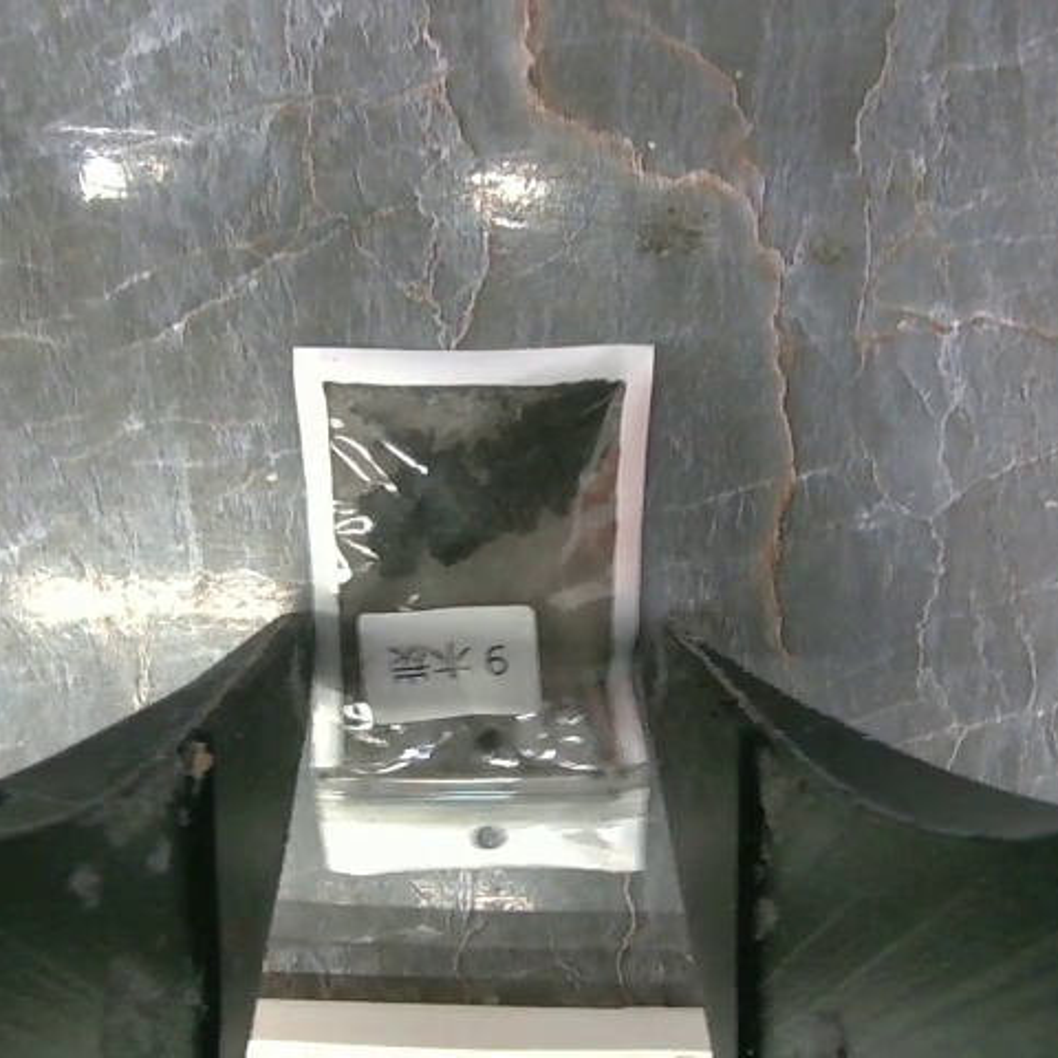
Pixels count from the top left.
Prompt: Exceeds 5in in width: the packet?
Response: No.

Prompt: I'd like the distance from the camera to the packet. [inches]
Response: Its depth is about 5.8in.

Prompt: How long is the packet from one end to the other? [inches]
Response: It comes to about 3.7in.

